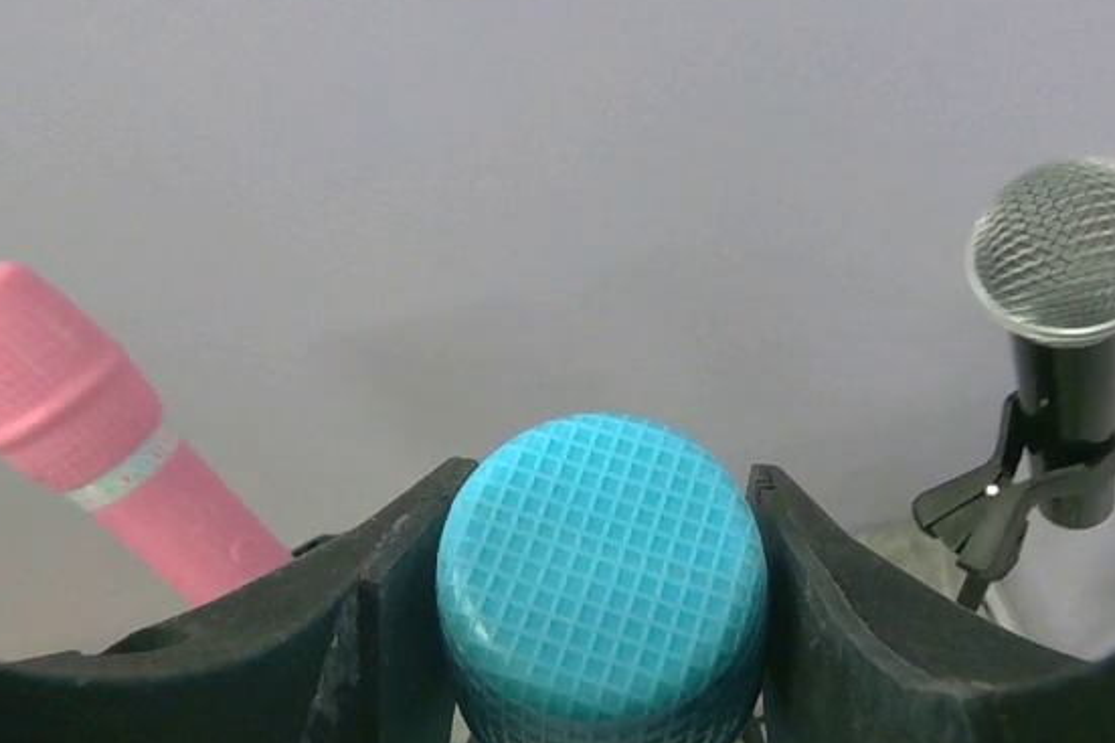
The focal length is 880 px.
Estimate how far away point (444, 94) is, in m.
0.360
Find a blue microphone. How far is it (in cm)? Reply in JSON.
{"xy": [604, 565], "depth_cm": 10.5}
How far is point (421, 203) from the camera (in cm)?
39.6
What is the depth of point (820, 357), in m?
0.527
